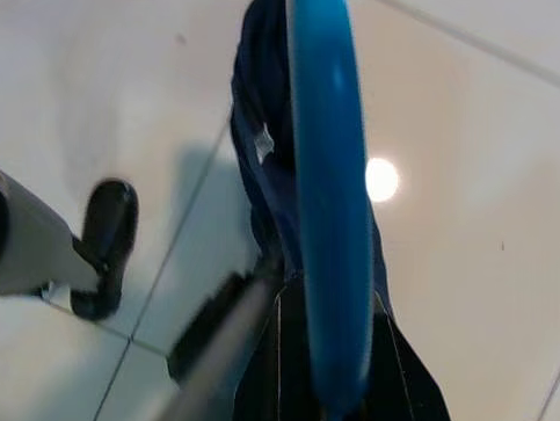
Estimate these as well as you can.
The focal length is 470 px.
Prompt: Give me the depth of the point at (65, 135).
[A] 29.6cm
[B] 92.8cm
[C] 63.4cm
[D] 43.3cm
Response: C

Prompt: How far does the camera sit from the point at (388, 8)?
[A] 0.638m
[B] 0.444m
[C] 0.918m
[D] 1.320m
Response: A

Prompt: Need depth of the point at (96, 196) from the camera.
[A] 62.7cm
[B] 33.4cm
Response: A

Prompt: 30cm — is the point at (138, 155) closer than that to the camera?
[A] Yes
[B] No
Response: B

